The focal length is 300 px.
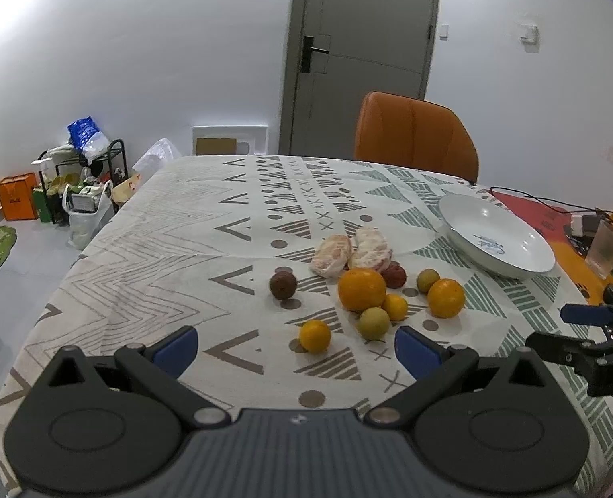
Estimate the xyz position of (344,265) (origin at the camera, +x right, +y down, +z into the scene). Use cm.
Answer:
(4.0, 1.7, 31.1)

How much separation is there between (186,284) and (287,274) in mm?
97

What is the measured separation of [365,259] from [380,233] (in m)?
0.060

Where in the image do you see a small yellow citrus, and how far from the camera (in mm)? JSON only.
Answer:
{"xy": [395, 307], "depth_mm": 254}

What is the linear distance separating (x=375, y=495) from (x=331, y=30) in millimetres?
1870

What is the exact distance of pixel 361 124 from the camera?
0.777 metres

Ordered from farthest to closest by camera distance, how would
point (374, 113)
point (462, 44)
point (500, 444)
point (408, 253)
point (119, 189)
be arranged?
point (119, 189) → point (462, 44) → point (374, 113) → point (408, 253) → point (500, 444)

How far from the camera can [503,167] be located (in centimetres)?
107.7

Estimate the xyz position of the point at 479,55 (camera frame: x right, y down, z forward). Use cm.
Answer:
(86.8, -97.4, 107.4)

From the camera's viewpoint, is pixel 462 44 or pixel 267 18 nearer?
pixel 462 44

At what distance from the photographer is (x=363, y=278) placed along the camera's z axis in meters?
0.252

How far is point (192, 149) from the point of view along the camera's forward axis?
1.641m

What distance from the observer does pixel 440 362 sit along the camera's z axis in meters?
0.093

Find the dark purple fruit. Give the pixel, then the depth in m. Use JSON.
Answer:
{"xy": [283, 284], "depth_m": 0.262}

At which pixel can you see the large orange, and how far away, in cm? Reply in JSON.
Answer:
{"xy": [361, 289], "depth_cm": 24.9}

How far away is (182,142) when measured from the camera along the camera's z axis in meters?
1.640

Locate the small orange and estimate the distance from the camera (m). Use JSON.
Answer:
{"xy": [315, 335], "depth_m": 0.217}

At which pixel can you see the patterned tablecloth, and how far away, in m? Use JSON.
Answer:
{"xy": [172, 246], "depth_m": 0.309}

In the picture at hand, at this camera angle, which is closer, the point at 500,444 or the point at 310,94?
the point at 500,444

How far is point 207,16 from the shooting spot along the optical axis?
4.034 ft

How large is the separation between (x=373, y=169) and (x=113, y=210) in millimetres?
1556

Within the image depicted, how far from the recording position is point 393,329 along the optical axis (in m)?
0.251

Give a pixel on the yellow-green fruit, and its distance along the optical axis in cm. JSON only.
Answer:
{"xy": [374, 323], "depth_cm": 23.3}
